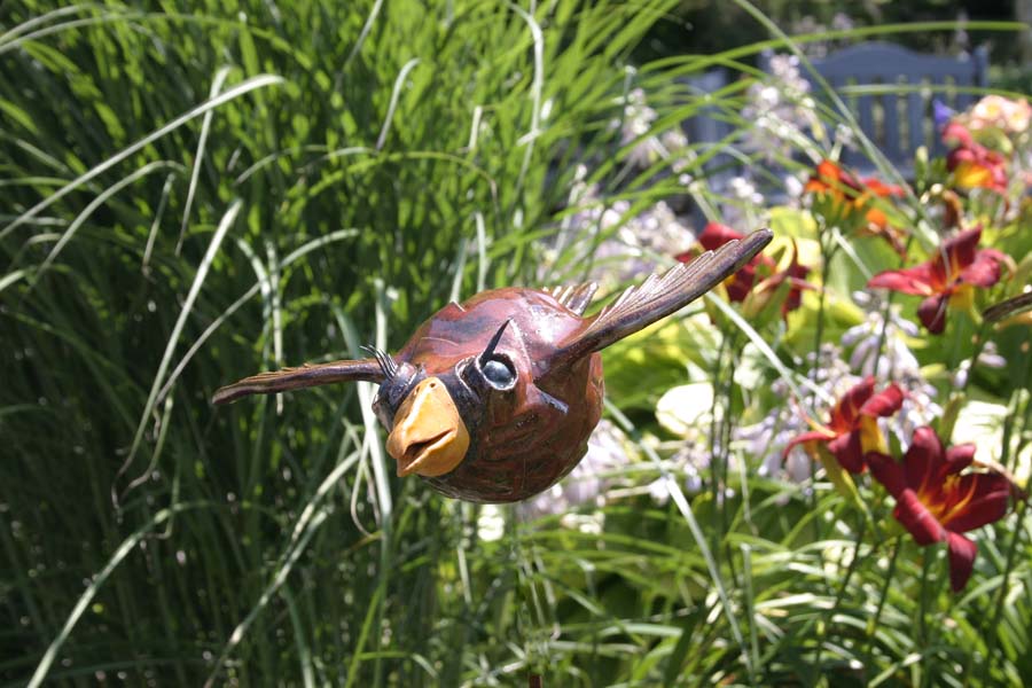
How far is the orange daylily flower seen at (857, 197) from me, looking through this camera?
1.89 m

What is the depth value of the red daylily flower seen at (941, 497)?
1.64 m

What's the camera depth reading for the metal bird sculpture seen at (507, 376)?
1.17 m

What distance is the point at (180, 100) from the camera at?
1.96 m

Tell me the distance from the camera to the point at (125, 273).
2.09 m

